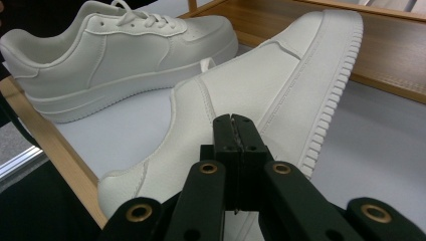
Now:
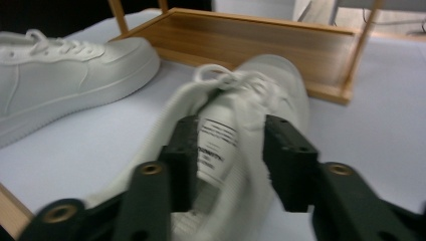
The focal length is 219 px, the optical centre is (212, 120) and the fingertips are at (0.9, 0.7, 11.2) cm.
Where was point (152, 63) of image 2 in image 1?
[232, 46]
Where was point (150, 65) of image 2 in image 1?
[229, 48]
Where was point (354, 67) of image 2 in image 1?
out of view
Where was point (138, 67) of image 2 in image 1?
[218, 49]
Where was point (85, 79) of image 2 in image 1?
[165, 57]
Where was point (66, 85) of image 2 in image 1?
[146, 62]
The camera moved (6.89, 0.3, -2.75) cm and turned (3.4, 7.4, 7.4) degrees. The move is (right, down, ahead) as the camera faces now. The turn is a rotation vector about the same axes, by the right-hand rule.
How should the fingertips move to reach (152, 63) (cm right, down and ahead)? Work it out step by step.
Same point in image 1: (232, 46)
Lens distortion: small
Corrected for the turn = (232, 46) rotated by (-3.4, -7.4, -7.4) degrees = (195, 60)
Shift in x = 195 - 152 = 43 px
Pixels from centre = 195 - 212 = -17 px
Depth = (focal length * move right - pixels from centre * move ahead) / shift = (219 * 6.89 - (-17) * (-2.75)) / 43 = (1508.91 - 46.75) / 43 = 1462.16 / 43 = 34.0 cm
Right of the camera = (x - centre x) * depth / focal length = (152 - 212) * 34.0 / 219 = -9.3 cm
Down from the camera = (y - centre y) * depth / focal length = (63 - 120) * 34.0 / 219 = -8.8 cm
From the fingertips = (right, down, depth) - fingertips = (-9.3, -8.8, 34.0) - (0.9, 0.7, 11.2) = (-10.2, -9.5, 22.8) cm
Is that point where the fingertips would close? no
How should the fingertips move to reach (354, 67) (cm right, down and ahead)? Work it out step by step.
Same point in image 1: out of view, so can't triangulate
Depth by eye ~ 27.5 cm
Right of the camera ~ 18.0 cm
Down from the camera ~ -6.6 cm
From the fingertips = (right, down, depth) - fingertips = (18.0, -6.6, 27.5) - (0.9, 0.7, 11.2) = (17.1, -7.3, 16.3) cm
Is that point where the fingertips would close? no
